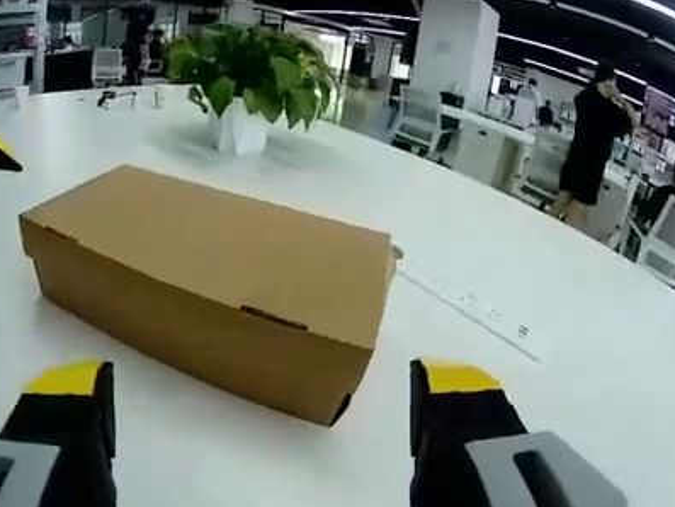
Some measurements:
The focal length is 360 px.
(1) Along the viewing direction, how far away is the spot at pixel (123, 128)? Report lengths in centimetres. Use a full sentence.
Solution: The range from the camera to the spot at pixel (123, 128) is 77.8 centimetres.
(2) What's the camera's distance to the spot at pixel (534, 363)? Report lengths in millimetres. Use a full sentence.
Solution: From where the picture was taken, the spot at pixel (534, 363) is about 343 millimetres away.
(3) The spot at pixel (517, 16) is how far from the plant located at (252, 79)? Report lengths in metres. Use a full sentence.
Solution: Between the plant located at (252, 79) and the spot at pixel (517, 16), the distance is 6.154 metres.
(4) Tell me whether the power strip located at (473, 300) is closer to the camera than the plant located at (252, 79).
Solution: Yes
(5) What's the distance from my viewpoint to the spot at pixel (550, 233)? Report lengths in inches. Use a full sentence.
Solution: The distance between the lens and the spot at pixel (550, 233) is 28.0 inches.
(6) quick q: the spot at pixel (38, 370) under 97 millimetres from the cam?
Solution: No
